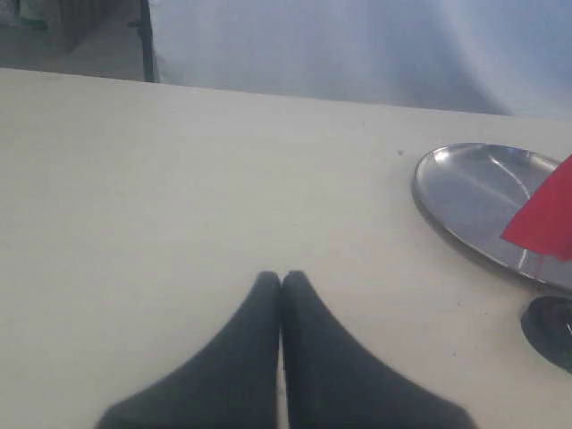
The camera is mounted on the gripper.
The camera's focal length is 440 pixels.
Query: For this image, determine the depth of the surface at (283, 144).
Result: 54.7 cm
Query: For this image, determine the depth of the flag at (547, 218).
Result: 35.6 cm
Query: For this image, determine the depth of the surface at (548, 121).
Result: 72.0 cm
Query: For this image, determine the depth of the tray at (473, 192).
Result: 49.9 cm
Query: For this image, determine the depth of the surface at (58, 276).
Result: 34.0 cm
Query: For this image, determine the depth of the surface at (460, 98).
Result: 84.5 cm
